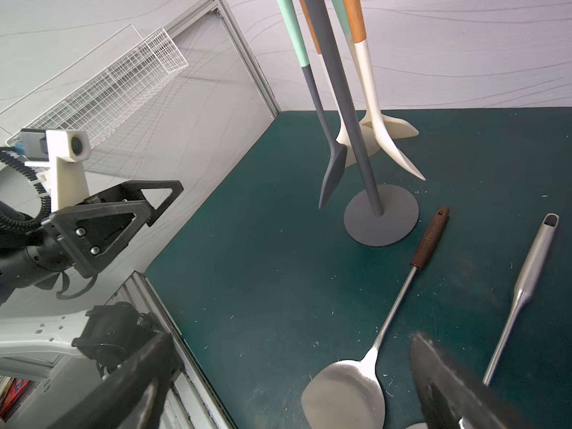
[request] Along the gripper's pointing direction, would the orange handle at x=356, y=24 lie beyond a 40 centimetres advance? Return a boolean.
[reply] false
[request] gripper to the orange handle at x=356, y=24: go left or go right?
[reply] right
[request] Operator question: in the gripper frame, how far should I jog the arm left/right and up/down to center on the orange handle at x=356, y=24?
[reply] right: 7.2 centimetres, up: 13.9 centimetres
